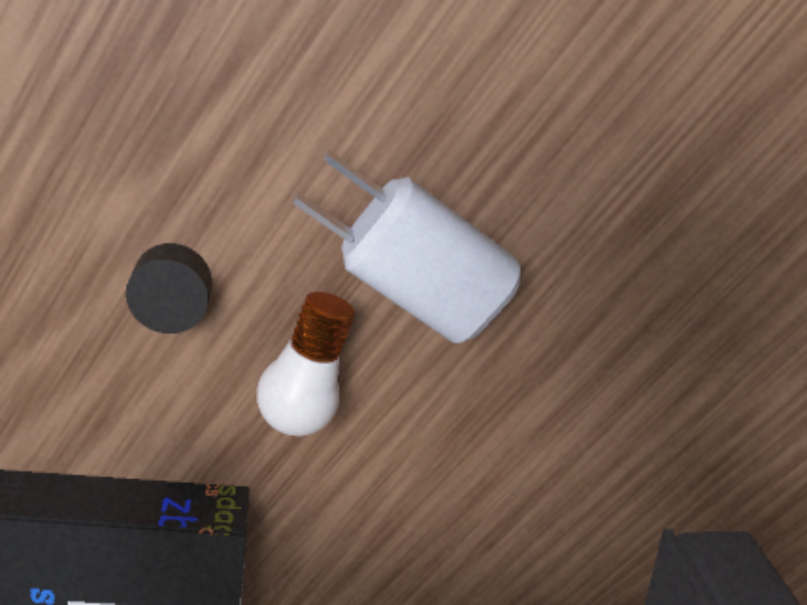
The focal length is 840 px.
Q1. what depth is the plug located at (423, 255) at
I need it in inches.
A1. 7.9 inches

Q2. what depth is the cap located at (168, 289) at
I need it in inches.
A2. 8.4 inches

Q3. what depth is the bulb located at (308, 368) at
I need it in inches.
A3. 8.5 inches

